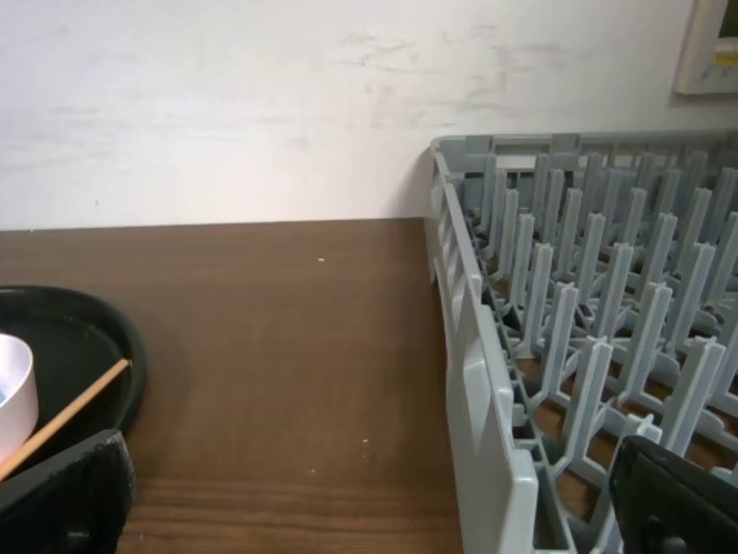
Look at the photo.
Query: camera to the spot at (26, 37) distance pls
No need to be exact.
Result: 530 mm
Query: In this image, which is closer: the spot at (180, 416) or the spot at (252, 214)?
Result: the spot at (180, 416)
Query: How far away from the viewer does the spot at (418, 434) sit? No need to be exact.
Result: 323 mm
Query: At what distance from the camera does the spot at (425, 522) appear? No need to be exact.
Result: 269 mm
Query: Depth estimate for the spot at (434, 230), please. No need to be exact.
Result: 473 mm
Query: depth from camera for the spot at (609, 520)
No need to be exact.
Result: 227 mm
